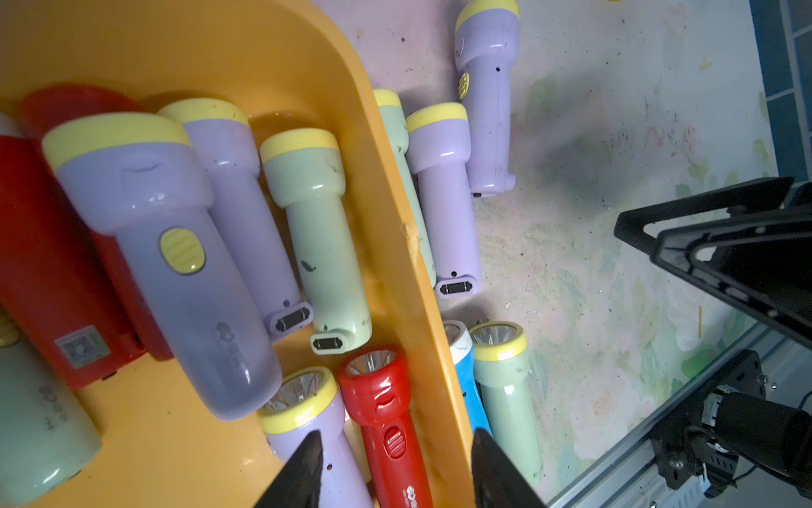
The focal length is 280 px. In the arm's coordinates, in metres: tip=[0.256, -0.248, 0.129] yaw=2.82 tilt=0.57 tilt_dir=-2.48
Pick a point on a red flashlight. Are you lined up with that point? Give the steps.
Red flashlight: pixel (373, 376)
Where the gripper would land: (344, 349)
Gap right in the image: about 0.011 m
Gap up in the image: about -0.008 m
Image right, in the arm's axes = (cos(yaw), sin(yaw)) = (cos(2.82), sin(2.82)) = (-0.949, 0.316)
Image up, in the arm's axes = (-sin(yaw), cos(yaw)) = (-0.316, -0.949)
Move = gap right * image right + gap up * image up = 0.011 * (-0.949, 0.316) + (-0.008) * (-0.316, -0.949) = (-0.008, 0.011) m
Goal = tip + move = (0.256, -0.248) + (-0.008, 0.011) = (0.248, -0.237) m
Distance to move = sqrt((-0.008)^2 + 0.011^2) = 0.014 m
Lined up (within 0.02 m)? 0.014 < 0.02, so yes
